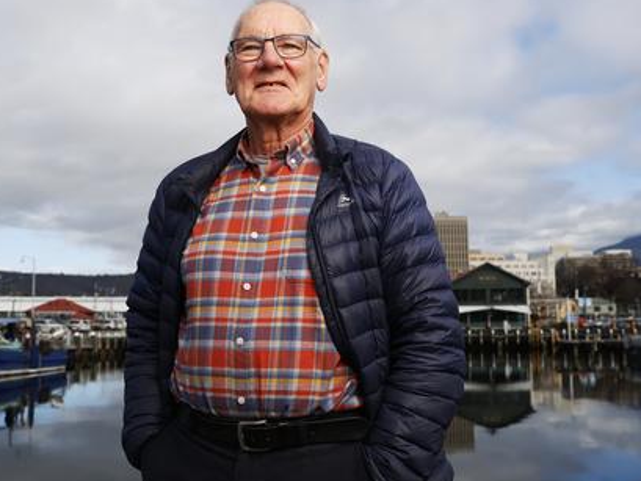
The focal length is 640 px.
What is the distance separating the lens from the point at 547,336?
1888 inches

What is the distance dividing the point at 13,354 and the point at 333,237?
29607 millimetres

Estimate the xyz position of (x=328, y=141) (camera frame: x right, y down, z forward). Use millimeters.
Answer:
(21, -299, 1951)

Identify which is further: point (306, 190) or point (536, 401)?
point (536, 401)

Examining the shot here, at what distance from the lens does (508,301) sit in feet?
176

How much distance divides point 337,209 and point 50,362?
107ft

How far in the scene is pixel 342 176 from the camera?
189cm

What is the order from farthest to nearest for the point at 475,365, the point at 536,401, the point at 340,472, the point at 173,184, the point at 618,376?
the point at 475,365
the point at 618,376
the point at 536,401
the point at 173,184
the point at 340,472

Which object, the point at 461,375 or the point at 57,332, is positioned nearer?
the point at 461,375

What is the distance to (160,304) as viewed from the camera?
6.54 ft

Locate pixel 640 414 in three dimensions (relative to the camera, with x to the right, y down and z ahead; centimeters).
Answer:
(871, 479, 1855)

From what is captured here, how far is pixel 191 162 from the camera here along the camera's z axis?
7.07ft

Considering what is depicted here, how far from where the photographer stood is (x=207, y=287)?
5.98 feet

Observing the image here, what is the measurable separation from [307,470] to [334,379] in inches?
9.8

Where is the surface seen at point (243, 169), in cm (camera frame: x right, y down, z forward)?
(-25, -23, 203)

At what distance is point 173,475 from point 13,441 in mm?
13821

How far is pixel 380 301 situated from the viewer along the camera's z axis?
1783mm

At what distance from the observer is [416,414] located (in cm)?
168

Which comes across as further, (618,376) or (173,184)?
(618,376)

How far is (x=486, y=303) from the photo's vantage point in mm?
53487

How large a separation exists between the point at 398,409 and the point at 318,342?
0.88 ft

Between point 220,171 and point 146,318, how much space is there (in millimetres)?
556

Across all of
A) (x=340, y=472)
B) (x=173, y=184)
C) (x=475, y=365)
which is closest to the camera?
(x=340, y=472)
